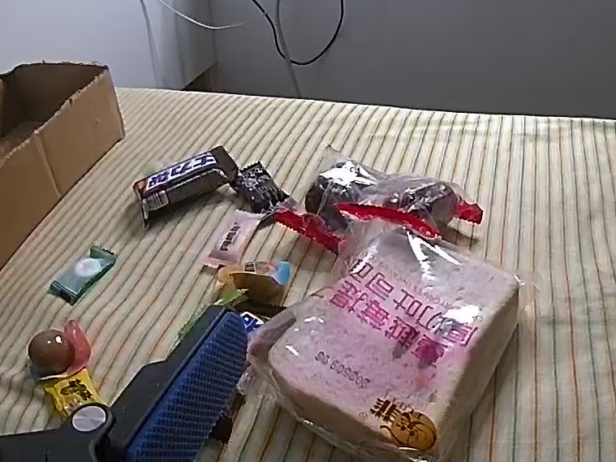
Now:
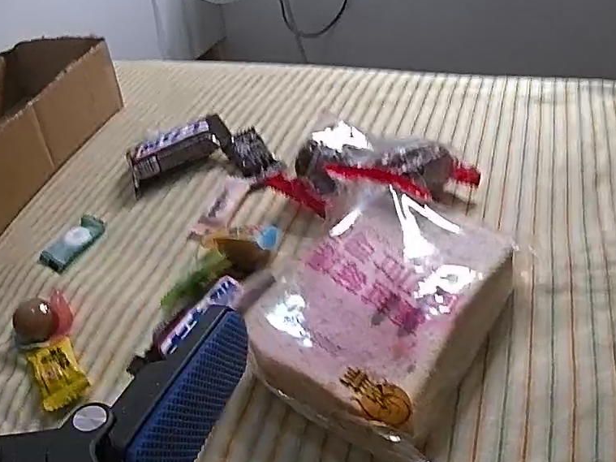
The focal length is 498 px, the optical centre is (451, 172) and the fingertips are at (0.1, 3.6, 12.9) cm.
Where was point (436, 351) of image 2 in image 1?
[454, 382]
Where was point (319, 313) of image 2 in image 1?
[342, 347]
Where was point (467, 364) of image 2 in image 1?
[480, 393]
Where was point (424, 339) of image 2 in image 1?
[444, 371]
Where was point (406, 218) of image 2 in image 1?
[420, 257]
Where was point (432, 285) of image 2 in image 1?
[448, 320]
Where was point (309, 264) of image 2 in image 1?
[332, 302]
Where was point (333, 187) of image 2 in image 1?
[345, 225]
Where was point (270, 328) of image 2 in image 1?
[296, 361]
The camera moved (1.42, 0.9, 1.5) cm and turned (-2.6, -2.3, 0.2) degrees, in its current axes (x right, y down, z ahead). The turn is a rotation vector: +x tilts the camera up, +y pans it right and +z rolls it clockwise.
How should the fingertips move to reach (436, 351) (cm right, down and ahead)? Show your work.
In image 1: (454, 382)
Lens distortion: large, but it has little effect on this depth
Corrected for the turn = (454, 382) rotated by (2.6, 2.3, -0.2) degrees = (474, 356)
Shift in x = 474 - 436 = 38 px
Pixels from centre = 474 - 451 = 23 px
Depth = (focal length · move right - pixels from centre · move ahead) / shift = (498 · 1.42 - 23 · 1.5) / 38 = (707.16 - 34.5) / 38 = 672.66 / 38 = 17.7 cm
Right of the camera ≈ -0.6 cm
Down from the camera ≈ 6.7 cm
From the fingertips = (right, down, depth) - fingertips = (-0.6, 6.7, 17.7) - (0.1, 3.6, 12.9) = (-0.7, 3.1, 4.8) cm
Would the fingertips close on that exact spot? no
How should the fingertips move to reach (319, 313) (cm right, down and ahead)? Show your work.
In image 1: (342, 347)
Lens distortion: large, but it has little effect on this depth
Corrected for the turn = (342, 347) rotated by (2.6, 2.3, -0.2) degrees = (365, 321)
Shift in x = 365 - 319 = 46 px
Pixels from centre = 365 - 451 = -86 px
Depth = (focal length · move right - pixels from centre · move ahead) / shift = (498 · 1.42 - (-86) · 1.5) / 46 = (707.16 - (-129)) / 46 = 836.16 / 46 = 18.2 cm
Right of the camera ≈ -5.1 cm
Down from the camera ≈ 5.4 cm
From the fingertips = (right, down, depth) - fingertips = (-5.1, 5.4, 18.2) - (0.1, 3.6, 12.9) = (-5.2, 1.8, 5.3) cm
Would the fingertips close on that exact spot? no
